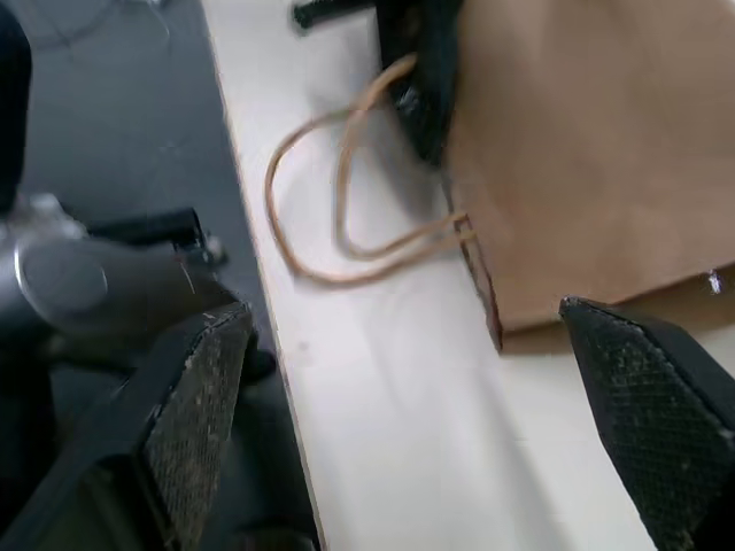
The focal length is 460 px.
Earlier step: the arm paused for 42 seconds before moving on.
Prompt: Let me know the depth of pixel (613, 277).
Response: 172 millimetres

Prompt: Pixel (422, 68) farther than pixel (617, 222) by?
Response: 27 millimetres

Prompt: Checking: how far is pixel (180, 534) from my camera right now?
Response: 64 millimetres

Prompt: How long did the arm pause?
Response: 42 seconds

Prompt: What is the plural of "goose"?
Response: Geese

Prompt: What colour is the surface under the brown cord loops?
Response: White

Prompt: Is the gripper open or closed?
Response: It's open

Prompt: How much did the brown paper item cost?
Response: Can't tell from the photo

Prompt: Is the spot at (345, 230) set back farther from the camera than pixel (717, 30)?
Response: Yes

